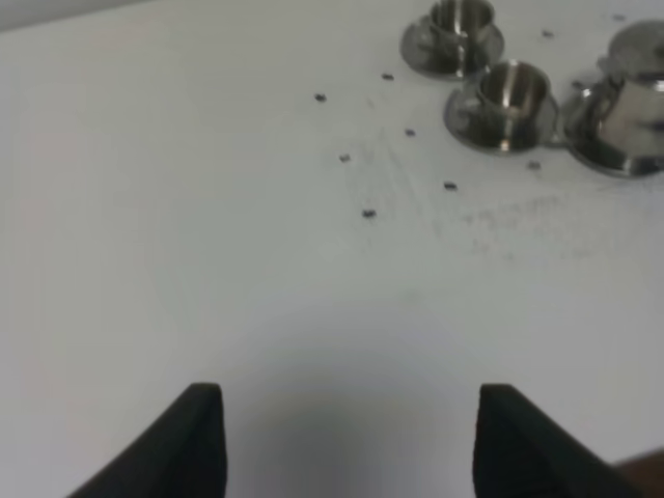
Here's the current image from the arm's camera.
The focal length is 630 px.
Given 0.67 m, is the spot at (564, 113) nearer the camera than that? Yes.
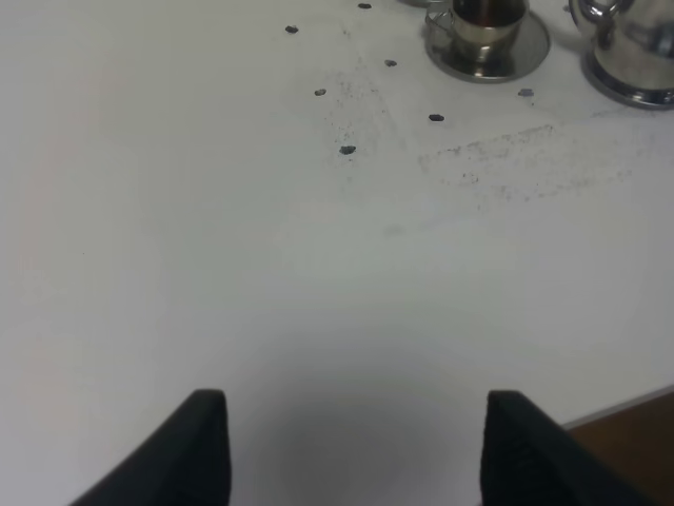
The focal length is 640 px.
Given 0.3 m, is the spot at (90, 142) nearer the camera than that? No.
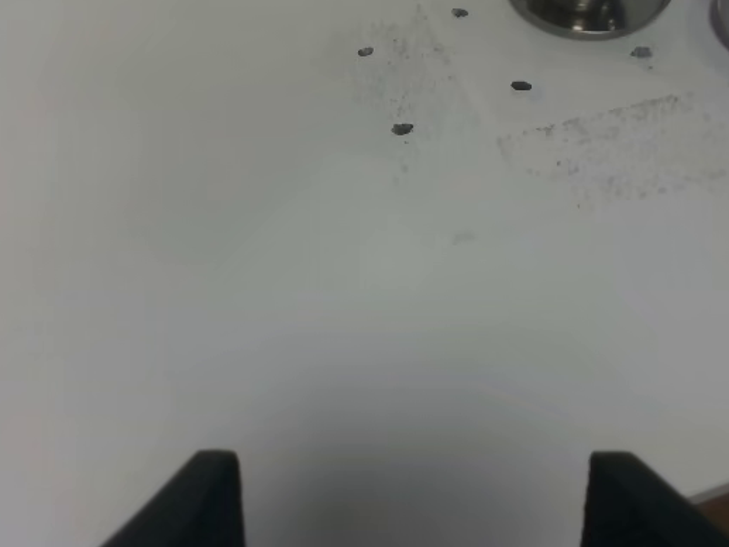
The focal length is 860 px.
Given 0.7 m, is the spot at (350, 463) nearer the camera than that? Yes.
